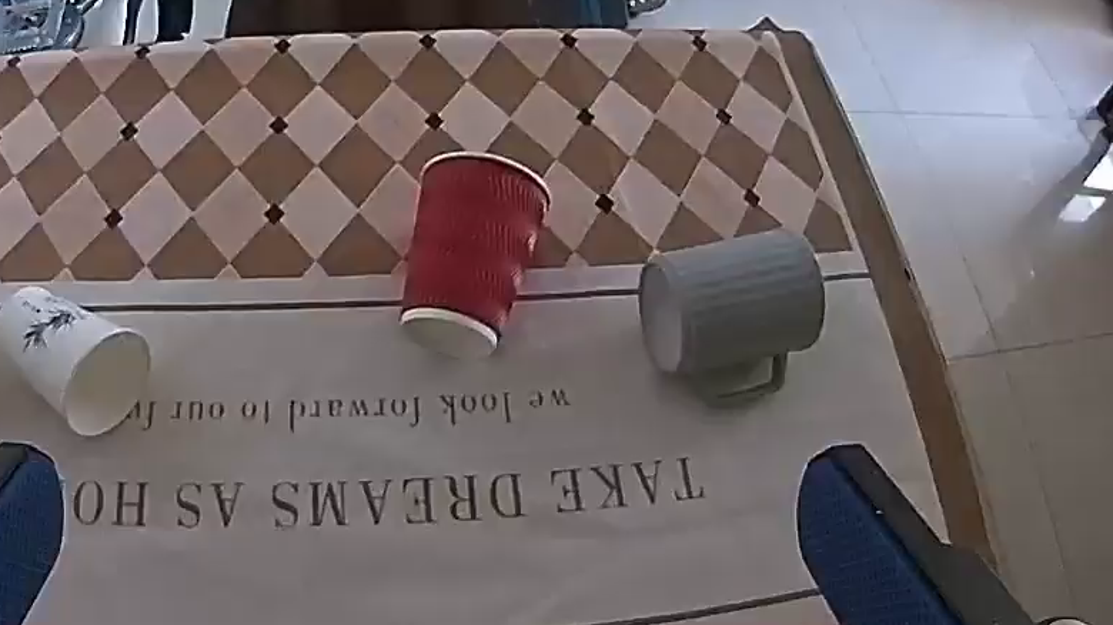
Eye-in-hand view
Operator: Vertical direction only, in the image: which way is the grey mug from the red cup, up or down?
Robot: down
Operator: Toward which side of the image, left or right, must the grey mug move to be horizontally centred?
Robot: left
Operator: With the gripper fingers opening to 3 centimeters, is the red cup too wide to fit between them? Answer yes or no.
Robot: Yes.
